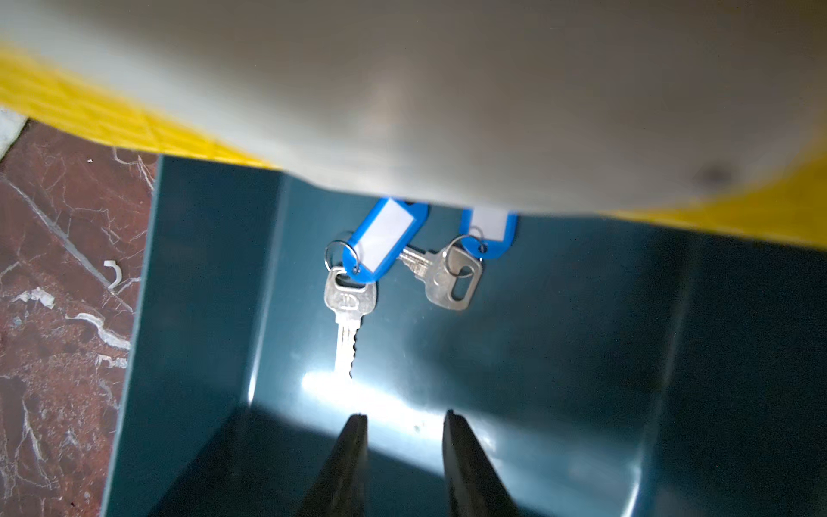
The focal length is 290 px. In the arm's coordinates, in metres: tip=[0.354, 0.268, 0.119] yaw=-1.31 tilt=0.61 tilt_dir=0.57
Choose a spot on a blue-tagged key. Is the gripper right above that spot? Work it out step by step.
Blue-tagged key: at (394, 219)
Where the gripper would land: (423, 388)
Offset right in the picture ≈ -0.012 m
Offset up in the picture ≈ 0.072 m
Picture right, in the arm's axes = (cos(yaw), sin(yaw)) = (cos(-1.31), sin(-1.31)) = (0.258, -0.966)
Picture up, in the arm's axes = (-sin(yaw), cos(yaw)) = (0.966, 0.258)
Move = offset right · picture right + offset up · picture up = -0.012 · (0.258, -0.966) + 0.072 · (0.966, 0.258) = (0.066, 0.030) m
Goal = tip + move = (0.354, 0.268) + (0.066, 0.030) = (0.420, 0.298) m
Length of the move = √(0.066² + 0.030²) = 0.072 m
Lined up (within 0.02 m)? 0.072 ≥ 0.02, so no
